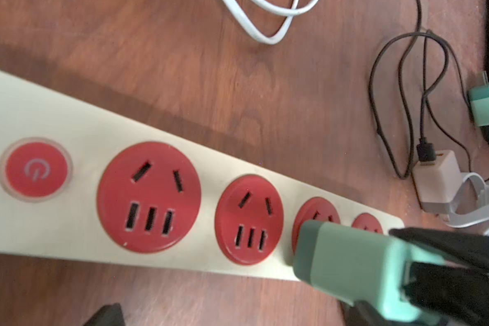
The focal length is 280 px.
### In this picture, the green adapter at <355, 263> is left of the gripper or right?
right

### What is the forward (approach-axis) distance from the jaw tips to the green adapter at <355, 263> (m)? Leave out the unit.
0.023

